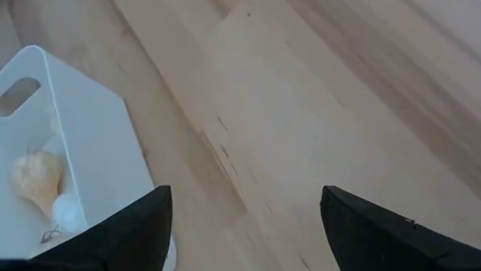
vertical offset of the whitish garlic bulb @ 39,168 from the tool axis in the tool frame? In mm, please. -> down: 52 millimeters
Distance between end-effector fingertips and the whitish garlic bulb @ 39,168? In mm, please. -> 225 millimeters
